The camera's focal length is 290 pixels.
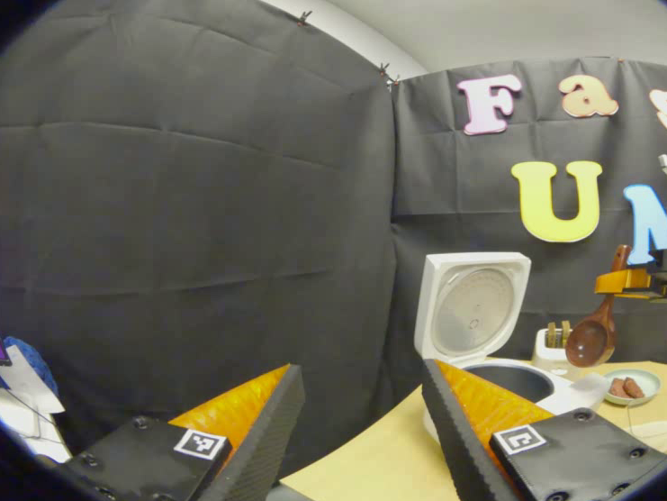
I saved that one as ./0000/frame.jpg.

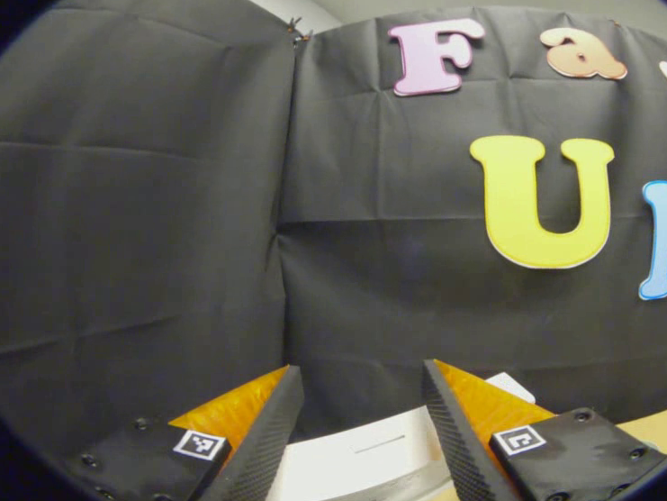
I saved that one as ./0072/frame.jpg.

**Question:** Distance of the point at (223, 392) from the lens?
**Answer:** Approximately 67.5 centimetres.

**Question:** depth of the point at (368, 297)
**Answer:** It's roughly 73.5 centimetres from the lens.

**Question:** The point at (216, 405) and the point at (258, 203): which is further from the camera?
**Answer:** The point at (258, 203), it's more distant.

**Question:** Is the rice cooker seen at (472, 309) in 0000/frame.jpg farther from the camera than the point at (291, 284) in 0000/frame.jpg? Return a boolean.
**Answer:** False

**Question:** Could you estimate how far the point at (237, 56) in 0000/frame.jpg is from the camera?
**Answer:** It's roughly 67.8 centimetres from the lens.

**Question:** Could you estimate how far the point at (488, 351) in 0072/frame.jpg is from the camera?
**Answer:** I'd estimate 57.8 centimetres.

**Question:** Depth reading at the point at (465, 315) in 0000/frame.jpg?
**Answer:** Roughly 55.6 centimetres.

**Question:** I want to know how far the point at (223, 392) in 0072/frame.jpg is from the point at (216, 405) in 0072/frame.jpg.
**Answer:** roughly 72.8 centimetres

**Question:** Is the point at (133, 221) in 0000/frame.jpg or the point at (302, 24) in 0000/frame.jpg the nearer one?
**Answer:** The point at (133, 221) in 0000/frame.jpg, I think.

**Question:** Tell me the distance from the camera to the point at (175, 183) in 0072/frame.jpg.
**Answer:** Somewhere near 59.4 centimetres.

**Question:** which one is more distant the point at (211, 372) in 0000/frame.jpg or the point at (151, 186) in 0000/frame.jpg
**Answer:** The point at (211, 372) in 0000/frame.jpg is more distant.

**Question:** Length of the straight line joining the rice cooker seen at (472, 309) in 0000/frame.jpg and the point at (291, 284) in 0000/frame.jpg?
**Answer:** It comes to 57.7 centimetres.

